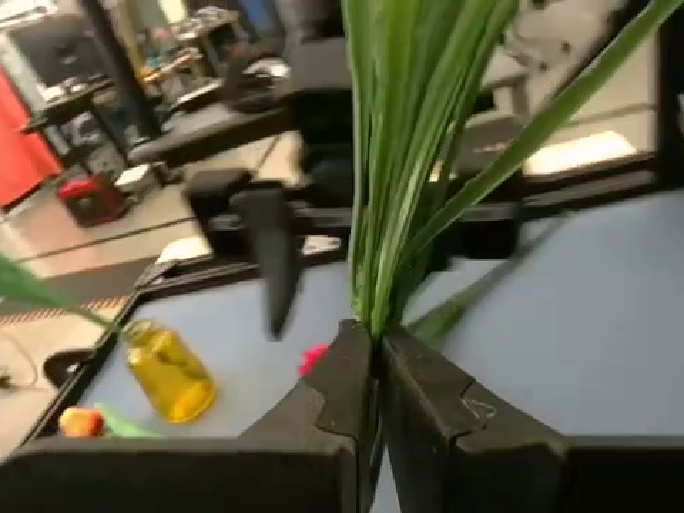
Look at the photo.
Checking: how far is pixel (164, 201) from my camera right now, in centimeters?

about 383.1cm

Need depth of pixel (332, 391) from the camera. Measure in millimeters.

about 71mm

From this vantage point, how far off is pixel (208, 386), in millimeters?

about 478mm

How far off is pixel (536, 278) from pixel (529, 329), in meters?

about 0.072m

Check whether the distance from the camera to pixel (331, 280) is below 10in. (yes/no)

no

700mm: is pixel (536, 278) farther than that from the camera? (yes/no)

no

